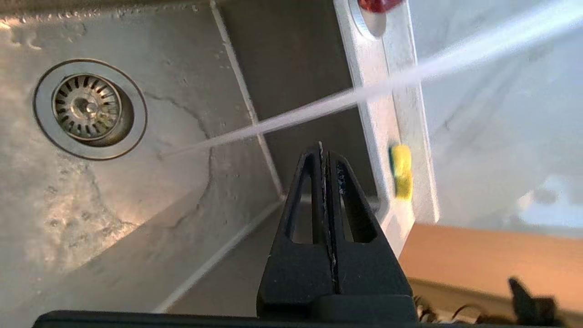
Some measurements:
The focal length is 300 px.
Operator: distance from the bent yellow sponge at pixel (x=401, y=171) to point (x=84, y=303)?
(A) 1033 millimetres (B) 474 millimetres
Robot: B
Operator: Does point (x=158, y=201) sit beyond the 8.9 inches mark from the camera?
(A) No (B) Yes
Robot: B
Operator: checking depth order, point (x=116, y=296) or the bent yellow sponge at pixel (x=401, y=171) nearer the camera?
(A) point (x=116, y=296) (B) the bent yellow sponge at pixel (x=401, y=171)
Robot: A
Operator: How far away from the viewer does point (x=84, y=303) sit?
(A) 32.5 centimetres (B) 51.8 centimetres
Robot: A
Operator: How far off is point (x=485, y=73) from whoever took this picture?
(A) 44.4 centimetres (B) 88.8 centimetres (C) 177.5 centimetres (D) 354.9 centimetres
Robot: A
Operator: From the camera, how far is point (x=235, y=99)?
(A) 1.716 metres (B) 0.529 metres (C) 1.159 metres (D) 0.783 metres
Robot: B
